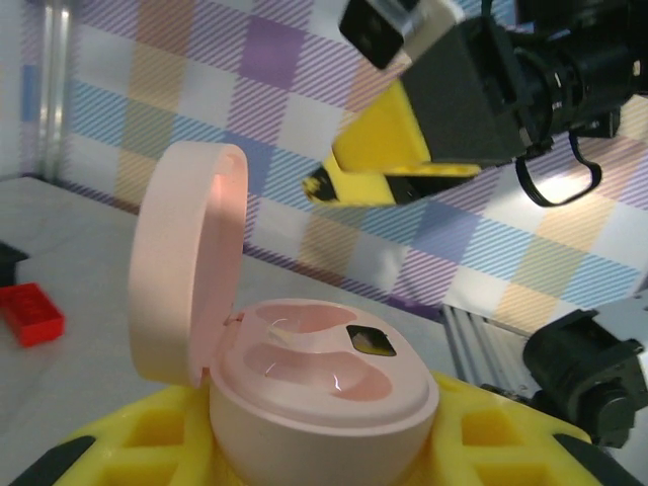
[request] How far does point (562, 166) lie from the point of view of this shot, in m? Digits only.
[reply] 0.593
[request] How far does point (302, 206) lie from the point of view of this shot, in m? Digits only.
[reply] 0.672
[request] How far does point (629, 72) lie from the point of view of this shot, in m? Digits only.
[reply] 0.228
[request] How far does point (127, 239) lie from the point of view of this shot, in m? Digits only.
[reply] 0.555
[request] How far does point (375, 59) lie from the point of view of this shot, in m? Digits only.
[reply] 0.248
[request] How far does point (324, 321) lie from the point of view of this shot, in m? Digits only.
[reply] 0.094
